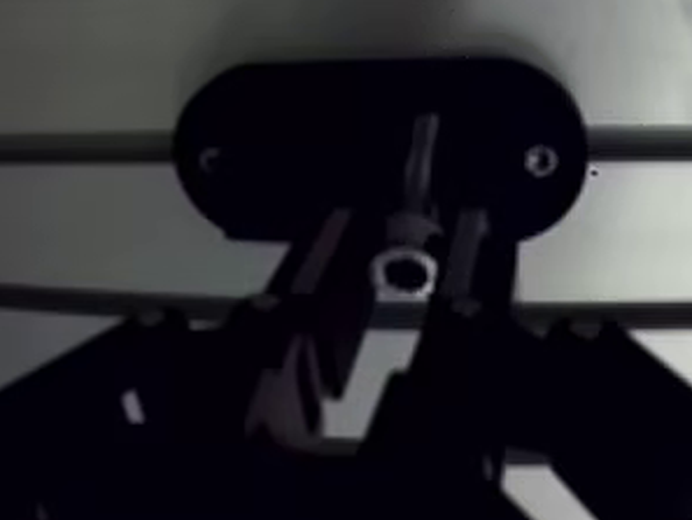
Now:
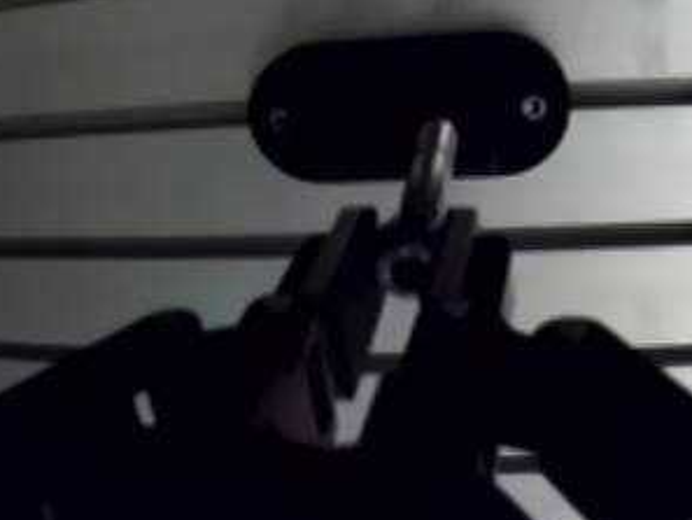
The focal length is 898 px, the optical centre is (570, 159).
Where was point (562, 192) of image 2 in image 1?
[570, 262]
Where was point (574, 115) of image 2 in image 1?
[592, 170]
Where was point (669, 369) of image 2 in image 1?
out of view
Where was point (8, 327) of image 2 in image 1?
out of view
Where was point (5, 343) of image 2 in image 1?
out of view
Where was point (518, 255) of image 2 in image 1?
hidden
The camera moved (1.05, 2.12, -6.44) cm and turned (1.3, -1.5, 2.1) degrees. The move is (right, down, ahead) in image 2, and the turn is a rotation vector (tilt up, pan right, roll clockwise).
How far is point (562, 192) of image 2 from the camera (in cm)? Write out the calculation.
Same point in image 1: (570, 262)
Lens distortion: small
With the camera's turn undone = (570, 262) rotated by (-1.3, 1.5, -2.1) degrees = (598, 282)
Disparity in y = 282 - 192 = 90 px
Pixels from centre = 282 - 159 = 123 px
Depth = (focal length · move down - pixels from centre · move ahead) / disparity = (898 · 2.12 - 123 · (-6.44)) / 90 = (1903.76 - (-792.12)) / 90 = 2695.88 / 90 = 30.0 cm
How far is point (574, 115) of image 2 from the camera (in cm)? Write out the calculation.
Same point in image 1: (592, 170)
Lens distortion: small
With the camera's turn undone = (592, 170) rotated by (-1.3, 1.5, -2.1) degrees = (616, 189)
Disparity in y = 189 - 115 = 74 px
Pixels from centre = 189 - 159 = 30 px
Depth = (focal length · move down - pixels from centre · move ahead) / disparity = (898 · 2.12 - 30 · (-6.44)) / 74 = (1903.76 - (-193.2)) / 74 = 2096.96 / 74 = 28.3 cm
